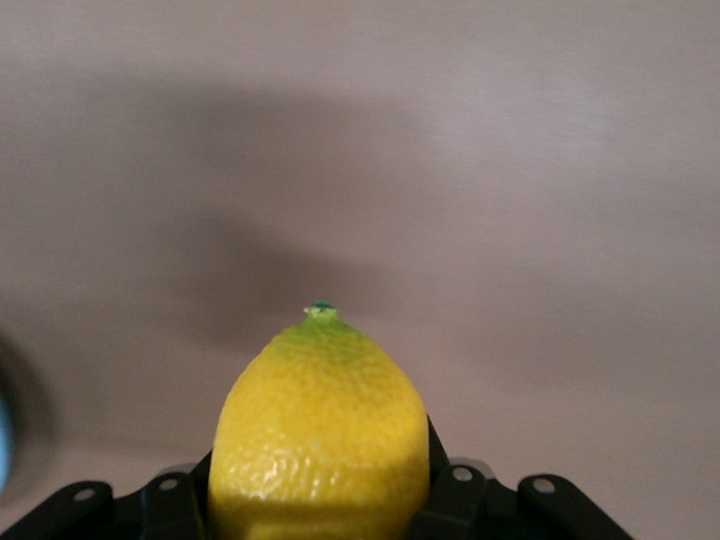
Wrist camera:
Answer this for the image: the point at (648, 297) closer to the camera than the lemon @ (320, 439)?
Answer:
Nope
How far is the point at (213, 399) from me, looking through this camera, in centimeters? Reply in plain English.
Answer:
The estimated depth of the point at (213, 399) from the camera is 31.0 cm.
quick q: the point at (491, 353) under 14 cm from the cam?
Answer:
Nope
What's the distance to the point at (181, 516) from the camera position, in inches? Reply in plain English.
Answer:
The point at (181, 516) appears at a camera distance of 3.6 in.
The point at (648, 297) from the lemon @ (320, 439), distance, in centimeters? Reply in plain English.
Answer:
The 3D distance between the point at (648, 297) and the lemon @ (320, 439) comes to 25.9 cm.
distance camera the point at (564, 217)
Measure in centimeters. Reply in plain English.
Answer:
The camera sees the point at (564, 217) at a depth of 25.7 cm.
